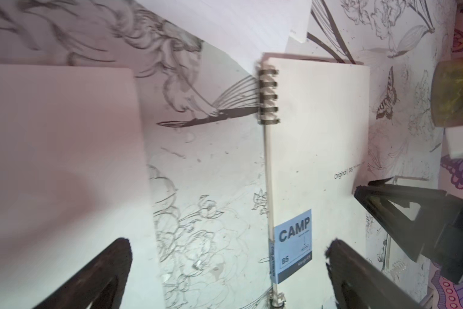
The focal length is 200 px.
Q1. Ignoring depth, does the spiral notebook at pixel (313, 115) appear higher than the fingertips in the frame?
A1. yes

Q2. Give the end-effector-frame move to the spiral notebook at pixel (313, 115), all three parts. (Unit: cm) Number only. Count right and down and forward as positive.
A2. [8.7, -1.0, 13.6]

